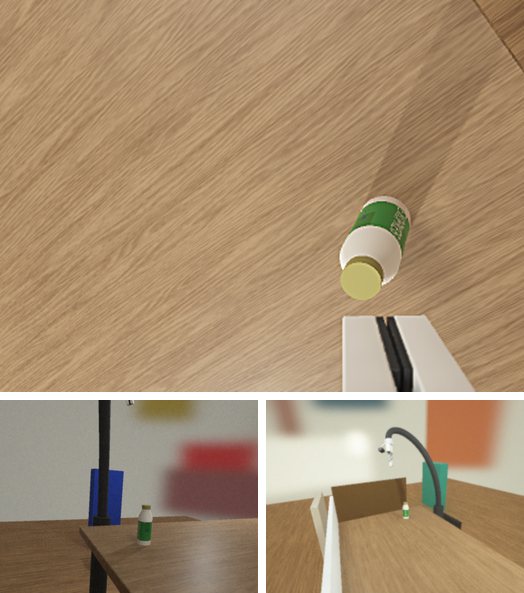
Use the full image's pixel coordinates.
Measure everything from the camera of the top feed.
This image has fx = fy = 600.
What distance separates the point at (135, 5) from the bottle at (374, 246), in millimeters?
about 316 millimetres
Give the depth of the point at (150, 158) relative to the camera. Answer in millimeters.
about 610 millimetres
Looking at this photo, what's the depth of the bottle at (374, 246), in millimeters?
about 449 millimetres
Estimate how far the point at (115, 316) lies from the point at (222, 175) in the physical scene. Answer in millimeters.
about 226 millimetres
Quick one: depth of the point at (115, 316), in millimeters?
about 688 millimetres
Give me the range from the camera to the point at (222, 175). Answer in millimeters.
about 591 millimetres
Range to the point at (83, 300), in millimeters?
about 696 millimetres
